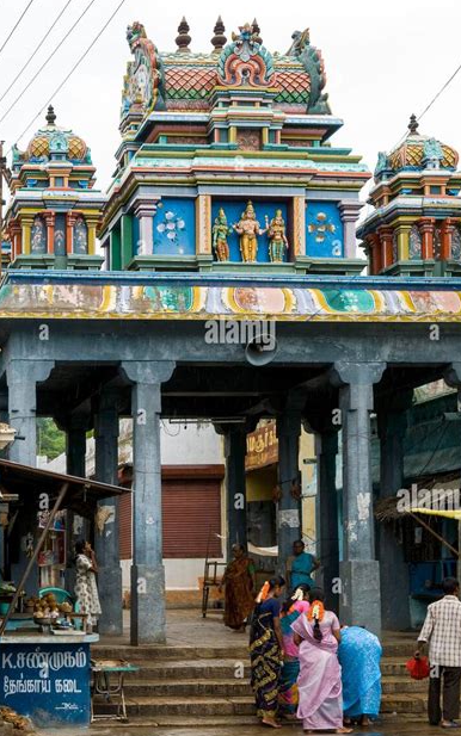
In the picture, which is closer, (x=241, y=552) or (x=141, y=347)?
(x=141, y=347)

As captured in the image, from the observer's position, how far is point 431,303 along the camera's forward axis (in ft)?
80.9

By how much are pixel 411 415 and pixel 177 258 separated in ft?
26.4

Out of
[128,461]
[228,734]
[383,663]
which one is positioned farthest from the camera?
[128,461]

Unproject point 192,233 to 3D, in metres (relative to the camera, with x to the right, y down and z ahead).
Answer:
(-0.58, -2.07, 25.89)

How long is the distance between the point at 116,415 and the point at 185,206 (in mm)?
4054

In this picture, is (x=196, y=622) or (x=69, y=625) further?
(x=196, y=622)

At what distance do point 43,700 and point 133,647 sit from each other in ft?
15.0

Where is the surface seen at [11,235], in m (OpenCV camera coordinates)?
(-3.90, -2.36, 30.08)

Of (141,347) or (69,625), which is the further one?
(141,347)

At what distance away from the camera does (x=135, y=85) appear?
1120 inches

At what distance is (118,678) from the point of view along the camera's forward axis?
20.9m

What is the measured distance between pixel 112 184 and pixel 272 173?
351cm

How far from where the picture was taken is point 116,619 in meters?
26.9

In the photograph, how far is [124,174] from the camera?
26564mm

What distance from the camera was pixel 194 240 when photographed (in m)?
25.9

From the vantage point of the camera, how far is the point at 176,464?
4105 cm

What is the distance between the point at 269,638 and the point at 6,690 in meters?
2.99

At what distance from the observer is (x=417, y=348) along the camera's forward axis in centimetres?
2500

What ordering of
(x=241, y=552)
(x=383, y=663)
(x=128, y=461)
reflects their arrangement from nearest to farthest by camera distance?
1. (x=383, y=663)
2. (x=241, y=552)
3. (x=128, y=461)

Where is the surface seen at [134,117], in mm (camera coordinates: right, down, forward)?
(-1617, -4219, 28420)

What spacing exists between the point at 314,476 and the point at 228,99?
13439mm

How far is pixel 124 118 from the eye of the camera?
28717 millimetres
